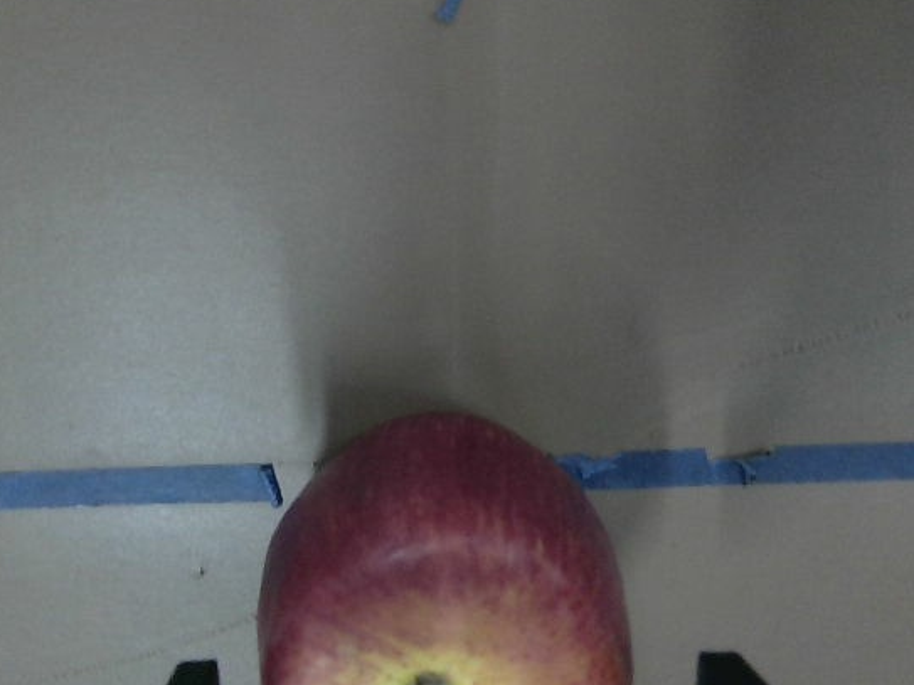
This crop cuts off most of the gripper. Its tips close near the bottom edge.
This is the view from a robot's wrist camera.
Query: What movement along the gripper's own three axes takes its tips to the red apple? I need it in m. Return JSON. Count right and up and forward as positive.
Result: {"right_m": -0.003, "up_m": 0.019, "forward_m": -0.029}
